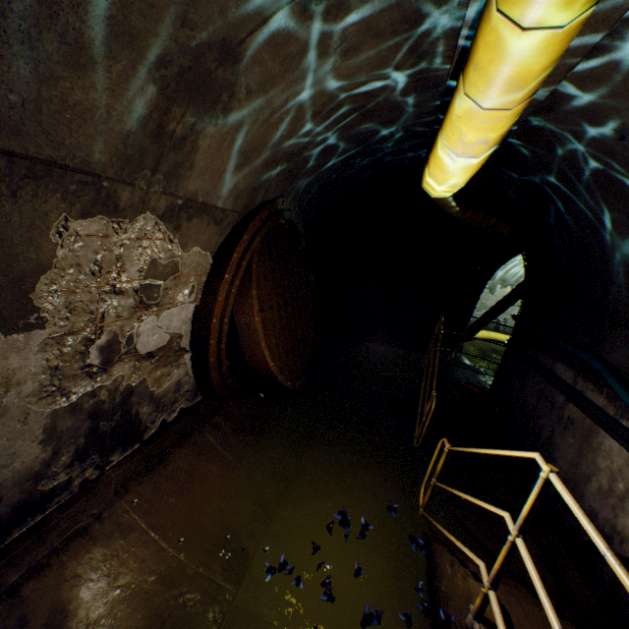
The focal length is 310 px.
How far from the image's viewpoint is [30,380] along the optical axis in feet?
6.45

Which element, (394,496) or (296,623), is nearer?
(296,623)

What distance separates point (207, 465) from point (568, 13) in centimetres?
454

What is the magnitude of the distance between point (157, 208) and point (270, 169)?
1497 mm

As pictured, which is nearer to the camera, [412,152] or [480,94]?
[480,94]

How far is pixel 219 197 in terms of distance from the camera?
9.97 ft

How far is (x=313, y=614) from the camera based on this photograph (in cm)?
283

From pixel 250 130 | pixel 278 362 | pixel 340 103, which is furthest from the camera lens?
pixel 278 362

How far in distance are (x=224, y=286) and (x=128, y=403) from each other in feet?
4.75

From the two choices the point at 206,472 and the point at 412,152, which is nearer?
the point at 206,472

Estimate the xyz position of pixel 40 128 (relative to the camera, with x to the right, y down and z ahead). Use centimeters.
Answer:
(-130, -88, 149)

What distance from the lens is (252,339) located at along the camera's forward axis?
368 cm

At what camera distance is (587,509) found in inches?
131

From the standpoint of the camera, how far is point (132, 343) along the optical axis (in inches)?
106

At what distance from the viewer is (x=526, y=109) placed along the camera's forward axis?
2850 millimetres

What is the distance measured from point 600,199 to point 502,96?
2685 millimetres

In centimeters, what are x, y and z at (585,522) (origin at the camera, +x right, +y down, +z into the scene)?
(132, 101, 154)

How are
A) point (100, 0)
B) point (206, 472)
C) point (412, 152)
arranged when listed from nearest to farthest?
point (100, 0)
point (206, 472)
point (412, 152)

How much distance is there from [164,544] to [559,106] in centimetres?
531

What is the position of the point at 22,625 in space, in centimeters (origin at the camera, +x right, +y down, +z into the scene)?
(-189, 201, 203)

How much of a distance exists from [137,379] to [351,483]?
3.23 meters

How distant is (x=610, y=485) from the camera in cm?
312

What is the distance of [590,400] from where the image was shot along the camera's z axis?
3.72 metres
